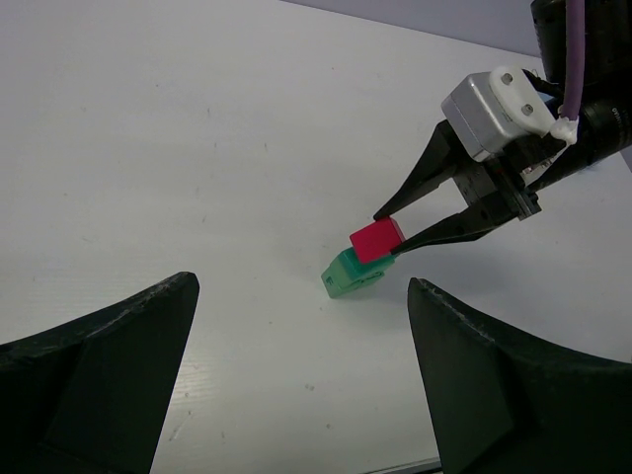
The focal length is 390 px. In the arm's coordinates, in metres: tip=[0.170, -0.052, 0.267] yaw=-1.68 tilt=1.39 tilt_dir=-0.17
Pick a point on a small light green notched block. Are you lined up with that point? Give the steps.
Small light green notched block: at (346, 276)
Spot straight below the gripper: (221, 381)
Gap right in the picture ≈ 0.105 m
Gap up in the picture ≈ 0.099 m
Picture right, in the arm's axes = (cos(yaw), sin(yaw)) = (cos(-1.68), sin(-1.68)) = (-0.109, -0.994)
Picture up, in the arm's axes = (-sin(yaw), cos(yaw)) = (0.994, -0.109)
Move = gap right × picture right + gap up × picture up = 0.105 × (-0.109, -0.994) + 0.099 × (0.994, -0.109) = (0.087, -0.115) m
Goal = tip + move = (0.170, -0.052) + (0.087, -0.115) = (0.257, -0.167) m
Length of the move = √(0.087² + (-0.115)²) = 0.144 m
Lined up (within 0.02 m)? 0.144 ≥ 0.02, so no
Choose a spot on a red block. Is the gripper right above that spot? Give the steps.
Red block: at (373, 241)
Spot straight below the gripper: (221, 381)
Gap right in the picture ≈ 0.109 m
Gap up in the picture ≈ 0.110 m
Picture right, in the arm's axes = (cos(yaw), sin(yaw)) = (cos(-1.68), sin(-1.68)) = (-0.109, -0.994)
Picture up, in the arm's axes = (-sin(yaw), cos(yaw)) = (0.994, -0.109)
Move = gap right × picture right + gap up × picture up = 0.109 × (-0.109, -0.994) + 0.110 × (0.994, -0.109) = (0.097, -0.120) m
Goal = tip + move = (0.170, -0.052) + (0.097, -0.120) = (0.267, -0.172) m
Length of the move = √(0.097² + (-0.120)²) = 0.154 m
Lined up (within 0.02 m)? 0.154 ≥ 0.02, so no
